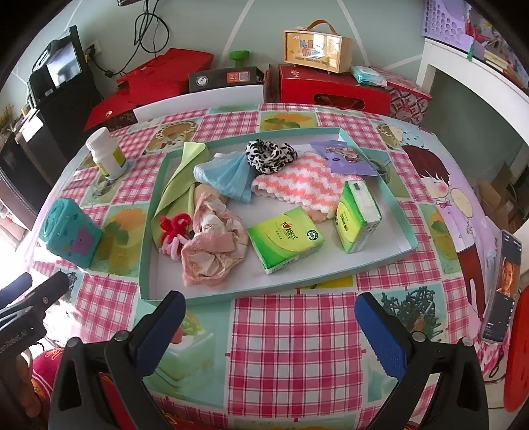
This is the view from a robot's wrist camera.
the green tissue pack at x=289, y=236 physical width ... 6.3 cm
